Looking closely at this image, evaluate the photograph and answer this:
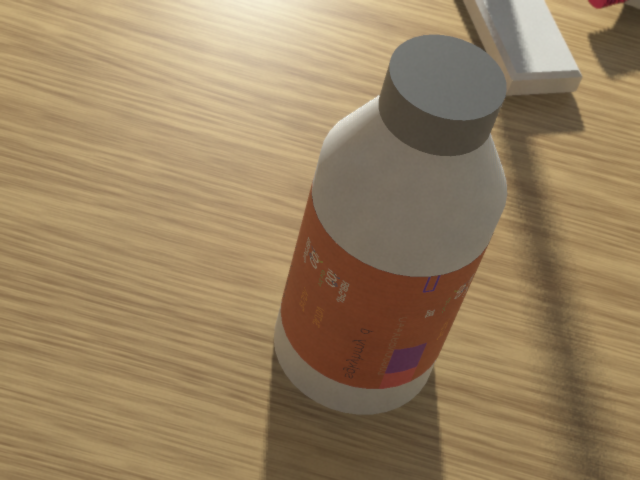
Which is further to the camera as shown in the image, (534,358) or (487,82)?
(534,358)

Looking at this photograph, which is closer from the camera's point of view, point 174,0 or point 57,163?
point 57,163

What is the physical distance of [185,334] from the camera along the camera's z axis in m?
0.400

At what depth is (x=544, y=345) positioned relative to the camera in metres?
0.422

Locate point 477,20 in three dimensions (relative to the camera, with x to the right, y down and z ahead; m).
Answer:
(0.063, -0.088, 0.511)

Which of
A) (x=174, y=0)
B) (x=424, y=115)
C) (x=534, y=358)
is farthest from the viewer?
(x=174, y=0)

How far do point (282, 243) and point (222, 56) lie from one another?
0.090m

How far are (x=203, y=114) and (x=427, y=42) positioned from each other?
0.503ft

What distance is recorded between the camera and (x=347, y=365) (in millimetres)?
373

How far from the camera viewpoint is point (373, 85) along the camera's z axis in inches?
19.10

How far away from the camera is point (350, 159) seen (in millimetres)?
331

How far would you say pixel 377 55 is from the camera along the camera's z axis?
0.496m

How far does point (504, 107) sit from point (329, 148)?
16.7 centimetres

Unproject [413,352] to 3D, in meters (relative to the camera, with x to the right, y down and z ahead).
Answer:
(0.027, 0.033, 0.370)

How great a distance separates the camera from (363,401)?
0.387m

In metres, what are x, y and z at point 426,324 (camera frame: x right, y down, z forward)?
(0.030, 0.024, 0.359)

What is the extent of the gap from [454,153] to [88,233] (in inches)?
5.88

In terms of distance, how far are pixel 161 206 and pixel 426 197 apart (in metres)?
0.134

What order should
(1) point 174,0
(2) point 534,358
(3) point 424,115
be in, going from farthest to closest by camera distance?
1. (1) point 174,0
2. (2) point 534,358
3. (3) point 424,115

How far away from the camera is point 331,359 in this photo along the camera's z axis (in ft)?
1.227

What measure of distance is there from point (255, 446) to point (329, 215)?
0.271 feet

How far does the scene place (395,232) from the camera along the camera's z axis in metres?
0.327
